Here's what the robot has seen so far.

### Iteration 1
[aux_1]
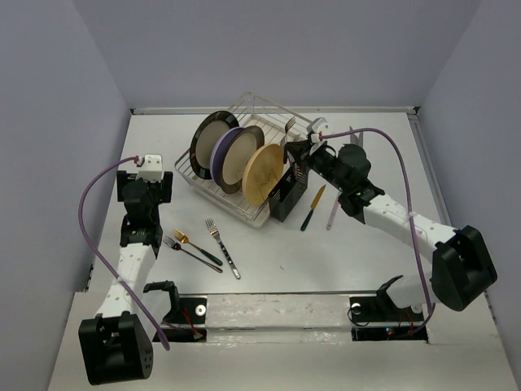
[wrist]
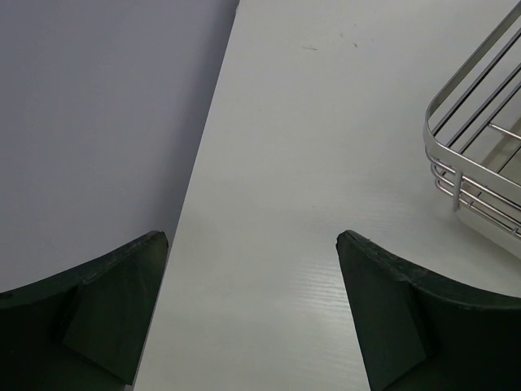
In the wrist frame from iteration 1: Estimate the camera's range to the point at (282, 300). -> around 11.5 in

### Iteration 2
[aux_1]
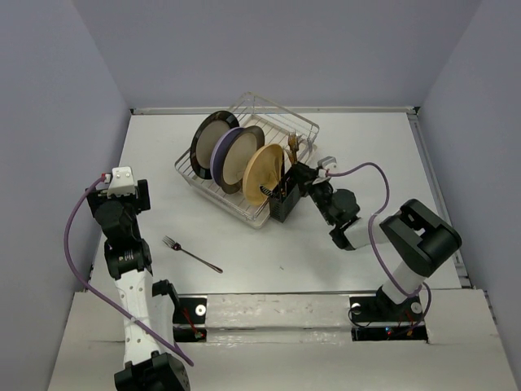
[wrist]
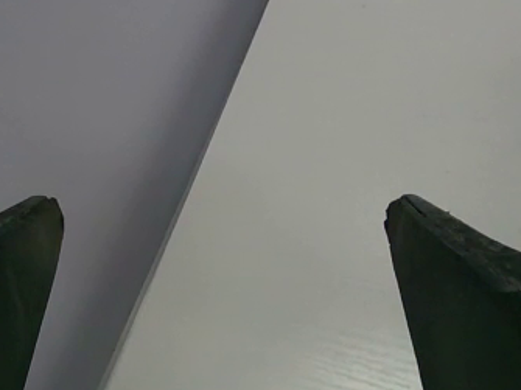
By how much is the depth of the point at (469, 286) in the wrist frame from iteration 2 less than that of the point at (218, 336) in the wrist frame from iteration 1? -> 7.9 in
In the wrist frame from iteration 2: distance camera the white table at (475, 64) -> around 15.2 in
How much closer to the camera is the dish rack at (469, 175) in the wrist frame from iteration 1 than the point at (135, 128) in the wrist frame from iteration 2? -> 8.9 in
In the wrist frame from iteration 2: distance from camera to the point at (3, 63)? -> around 11.0 in
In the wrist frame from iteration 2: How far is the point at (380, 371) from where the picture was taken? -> around 12.8 in
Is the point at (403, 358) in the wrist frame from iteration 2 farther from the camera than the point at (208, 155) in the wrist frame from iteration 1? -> no
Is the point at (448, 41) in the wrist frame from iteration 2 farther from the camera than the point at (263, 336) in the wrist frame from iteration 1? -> yes
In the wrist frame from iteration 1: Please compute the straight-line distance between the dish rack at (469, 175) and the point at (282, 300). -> around 7.5 in
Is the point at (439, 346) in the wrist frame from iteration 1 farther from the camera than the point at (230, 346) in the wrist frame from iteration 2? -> no
